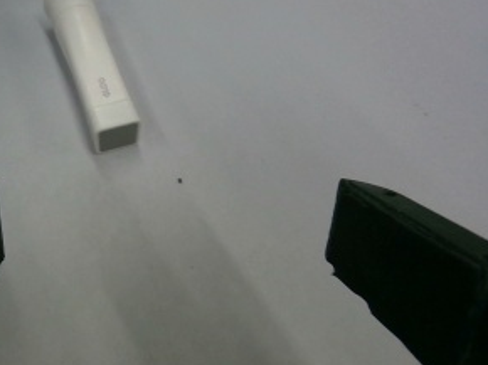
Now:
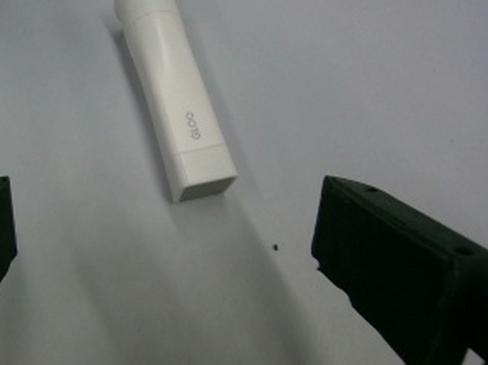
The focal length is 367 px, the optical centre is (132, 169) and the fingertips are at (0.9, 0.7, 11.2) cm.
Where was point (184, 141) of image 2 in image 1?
[97, 98]
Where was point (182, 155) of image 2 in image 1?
[95, 109]
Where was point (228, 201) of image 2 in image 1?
[141, 149]
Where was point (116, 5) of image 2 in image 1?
[45, 5]
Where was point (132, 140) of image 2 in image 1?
[62, 109]
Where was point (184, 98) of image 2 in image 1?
[97, 68]
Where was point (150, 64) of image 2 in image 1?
[71, 46]
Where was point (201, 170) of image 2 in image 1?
[110, 118]
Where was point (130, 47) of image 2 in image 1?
[58, 37]
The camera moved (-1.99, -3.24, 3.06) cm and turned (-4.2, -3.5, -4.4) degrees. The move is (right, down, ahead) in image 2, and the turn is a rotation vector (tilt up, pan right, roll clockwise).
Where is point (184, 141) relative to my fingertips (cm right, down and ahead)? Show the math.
Same point in image 1: (97, 98)
Lens distortion: small
Without the rotation = (97, 98) rotated by (4.2, 3.5, 4.4) degrees = (126, 68)
Parallax in y = 68 − 141 = -73 px
Pixels from centre = 68 − 169 = -101 px
Depth = (focal length × move down − pixels from centre × move ahead) / parallax = (367 × (-3.24) − (-101) × 3.06) / (-73) = (-1189.08 − (-309.06)) / (-73) = -880.02 / (-73) = 12.1 cm
Right of the camera = (x − centre x) × depth / focal length = (184 − 132) × 12.1 / 367 = 1.7 cm
Down from the camera = (y − centre y) × depth / focal length = (141 − 169) × 12.1 / 367 = -0.9 cm
From the fingertips = (right, down, depth) − fingertips = (1.7, -0.9, 12.1) − (0.9, 0.7, 11.2) = (0.8, -1.6, 0.9) cm
Between the fingers? maybe
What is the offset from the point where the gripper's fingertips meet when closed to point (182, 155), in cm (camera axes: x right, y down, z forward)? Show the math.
Same point in image 1: (95, 109)
Lens distortion: small
Without the rotation = (95, 109) rotated by (4.2, 3.5, 4.4) degrees = (123, 79)
Parallax in y = 79 − 155 = -76 px
Pixels from centre = 79 − 169 = -90 px
Depth = (focal length × move down − pixels from centre × move ahead) / parallax = (367 × (-3.24) − (-90) × 3.06) / (-76) = (-1189.08 − (-275.4)) / (-76) = -913.68 / (-76) = 12.0 cm
Right of the camera = (x − centre x) × depth / focal length = (182 − 132) × 12.0 / 367 = 1.6 cm
Down from the camera = (y − centre y) × depth / focal length = (155 − 169) × 12.0 / 367 = -0.5 cm
From the fingertips = (right, down, depth) − fingertips = (1.6, -0.5, 12.0) − (0.9, 0.7, 11.2) = (0.7, -1.2, 0.8) cm
Between the fingers? maybe
